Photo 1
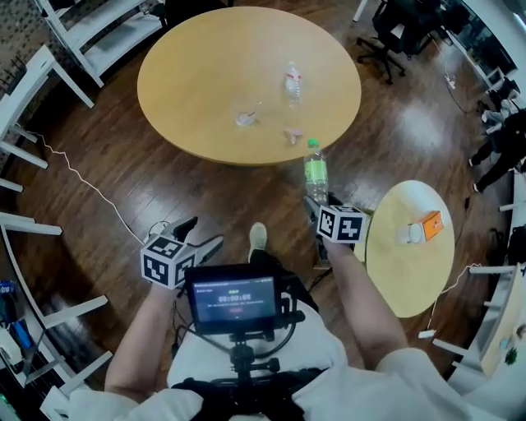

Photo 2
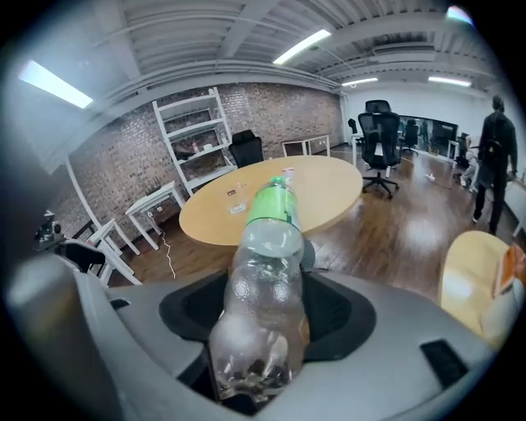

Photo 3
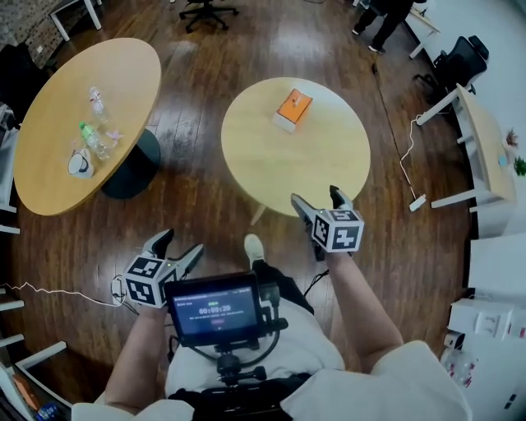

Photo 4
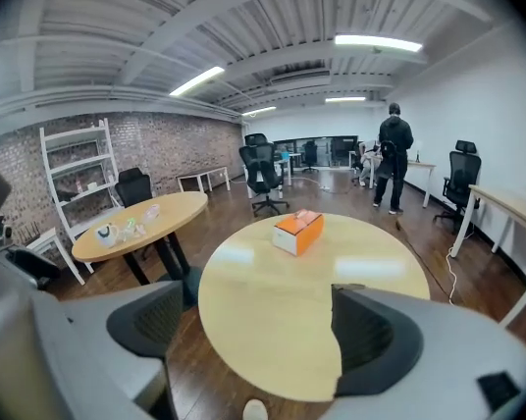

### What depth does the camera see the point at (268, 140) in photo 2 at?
3.01 metres.

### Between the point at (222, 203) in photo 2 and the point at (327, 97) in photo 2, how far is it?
5.98 metres.

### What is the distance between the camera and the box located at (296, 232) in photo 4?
0.38 metres.

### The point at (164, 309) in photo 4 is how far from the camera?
0.06 metres.

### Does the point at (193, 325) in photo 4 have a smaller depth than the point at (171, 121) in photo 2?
Yes.

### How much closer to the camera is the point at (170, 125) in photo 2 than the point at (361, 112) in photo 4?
2.32 metres.

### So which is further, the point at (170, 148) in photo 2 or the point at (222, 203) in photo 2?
The point at (170, 148) in photo 2.

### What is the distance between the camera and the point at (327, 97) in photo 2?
3.65 metres.

